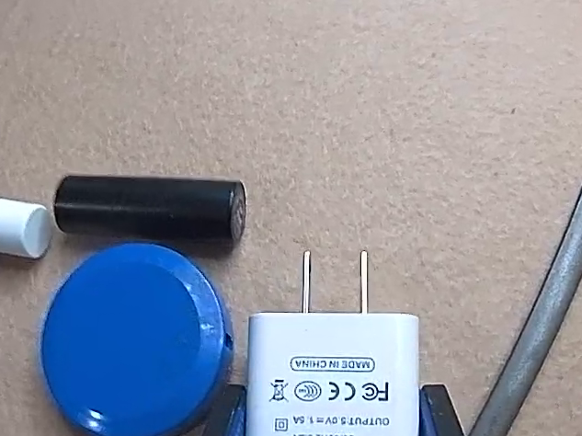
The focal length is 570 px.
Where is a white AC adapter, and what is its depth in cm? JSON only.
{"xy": [332, 434], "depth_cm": 10.8}
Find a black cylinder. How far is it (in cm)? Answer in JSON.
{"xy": [150, 209], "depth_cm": 13.9}
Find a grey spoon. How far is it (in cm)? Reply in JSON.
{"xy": [550, 304], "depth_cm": 13.9}
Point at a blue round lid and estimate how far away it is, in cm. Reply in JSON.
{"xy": [135, 343], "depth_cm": 12.7}
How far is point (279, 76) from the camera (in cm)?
17.0
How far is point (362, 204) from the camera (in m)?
0.153
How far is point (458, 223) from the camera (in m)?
0.150
